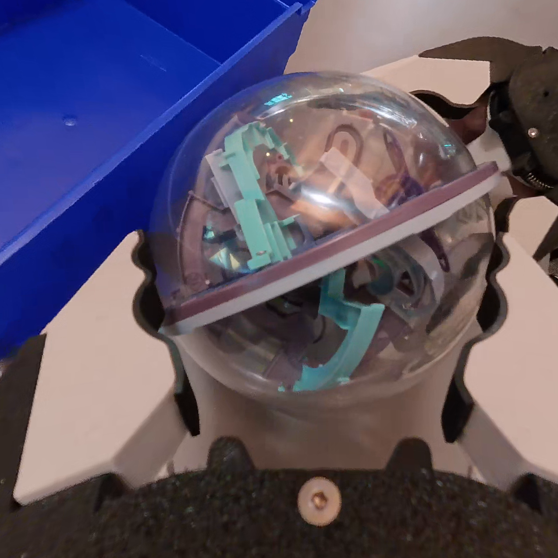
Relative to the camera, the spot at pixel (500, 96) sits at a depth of 18.2 cm.
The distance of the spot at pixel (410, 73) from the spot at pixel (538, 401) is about 17.5 cm.
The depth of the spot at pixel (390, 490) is 5.2 cm.
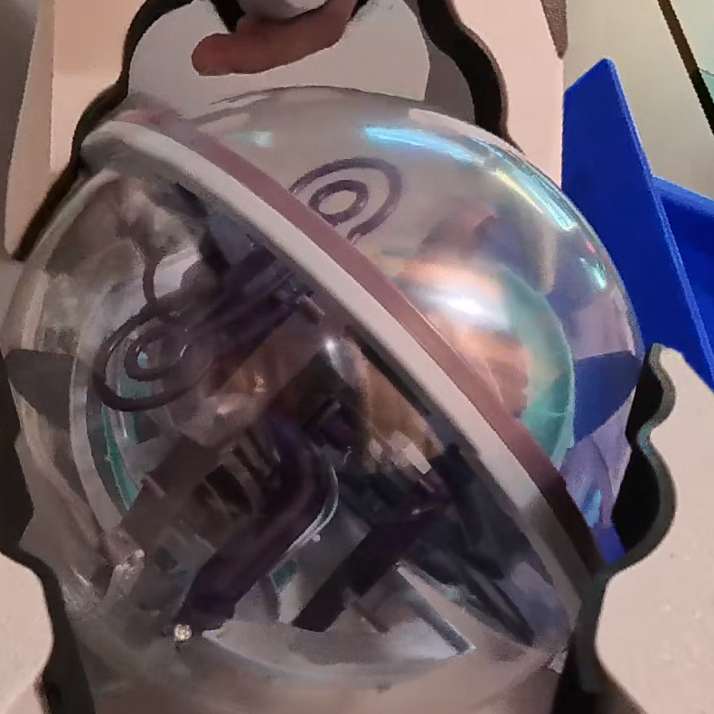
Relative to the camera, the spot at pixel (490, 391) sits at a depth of 11.1 cm.
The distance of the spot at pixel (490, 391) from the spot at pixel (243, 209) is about 4.8 cm.
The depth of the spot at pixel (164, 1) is 17.8 cm.
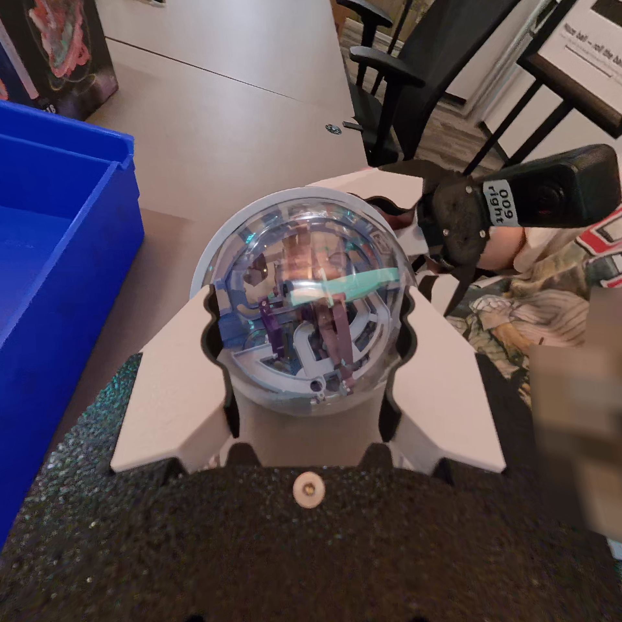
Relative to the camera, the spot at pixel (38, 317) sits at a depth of 14.2 cm.
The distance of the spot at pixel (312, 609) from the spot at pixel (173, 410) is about 5.1 cm.
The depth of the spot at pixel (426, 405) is 7.1 cm.
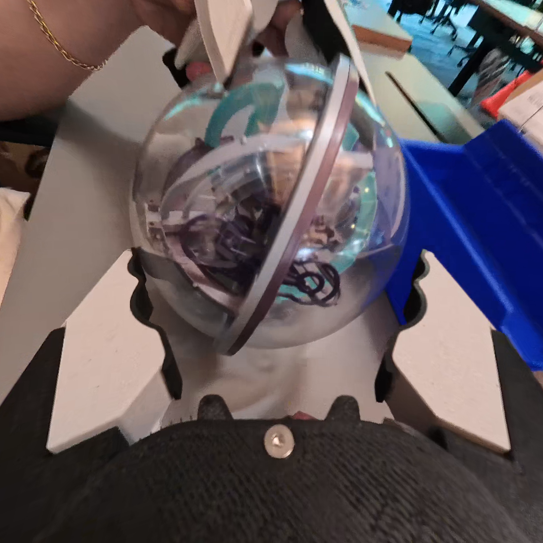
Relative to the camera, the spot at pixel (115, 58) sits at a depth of 35.6 cm.
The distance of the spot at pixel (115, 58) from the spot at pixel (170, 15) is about 25.6 cm.
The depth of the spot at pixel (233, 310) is 9.9 cm.
